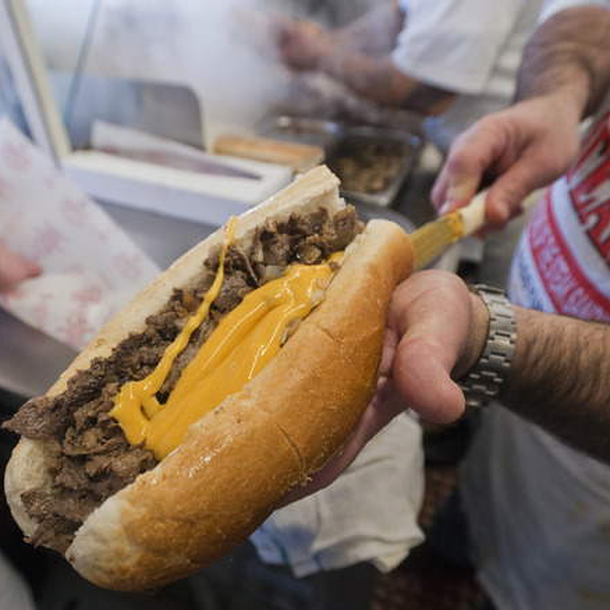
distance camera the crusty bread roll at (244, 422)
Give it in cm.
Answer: 23.8 centimetres
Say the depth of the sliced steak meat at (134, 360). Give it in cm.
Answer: 27.1 centimetres
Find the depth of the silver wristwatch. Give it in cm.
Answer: 28.8 centimetres
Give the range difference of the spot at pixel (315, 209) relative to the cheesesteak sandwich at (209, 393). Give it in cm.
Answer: 4.4 centimetres
